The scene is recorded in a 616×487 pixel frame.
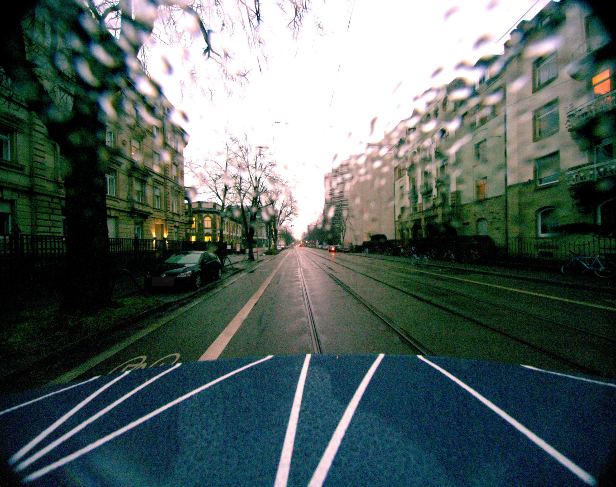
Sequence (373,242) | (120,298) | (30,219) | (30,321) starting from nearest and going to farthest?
(30,321)
(120,298)
(30,219)
(373,242)

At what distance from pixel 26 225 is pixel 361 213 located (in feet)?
205

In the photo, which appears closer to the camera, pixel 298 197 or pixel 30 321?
pixel 30 321

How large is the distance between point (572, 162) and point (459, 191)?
921 cm

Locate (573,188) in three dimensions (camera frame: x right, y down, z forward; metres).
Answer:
(15.35, -3.34, 12.55)

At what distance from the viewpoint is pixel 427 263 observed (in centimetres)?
1363

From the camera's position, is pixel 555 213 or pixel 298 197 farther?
pixel 298 197

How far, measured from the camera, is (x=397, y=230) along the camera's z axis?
121 feet

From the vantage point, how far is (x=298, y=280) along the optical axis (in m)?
10.0

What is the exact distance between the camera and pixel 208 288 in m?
9.09

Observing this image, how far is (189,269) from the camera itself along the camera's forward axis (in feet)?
26.8

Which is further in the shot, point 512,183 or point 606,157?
point 512,183

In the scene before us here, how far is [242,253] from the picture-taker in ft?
127

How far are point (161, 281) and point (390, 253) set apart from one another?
2354 centimetres

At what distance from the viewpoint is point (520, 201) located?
16.5 meters

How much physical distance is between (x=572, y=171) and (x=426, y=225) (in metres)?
12.6

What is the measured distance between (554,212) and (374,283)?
1624cm

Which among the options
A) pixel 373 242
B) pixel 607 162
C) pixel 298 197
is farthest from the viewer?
pixel 298 197

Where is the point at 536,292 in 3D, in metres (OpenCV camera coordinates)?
(7.42, 1.51, 7.08)

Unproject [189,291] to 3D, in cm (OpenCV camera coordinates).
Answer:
(-464, 176, 835)

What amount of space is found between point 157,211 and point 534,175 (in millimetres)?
33319

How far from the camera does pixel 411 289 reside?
781 cm

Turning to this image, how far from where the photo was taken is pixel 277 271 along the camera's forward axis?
1408 cm
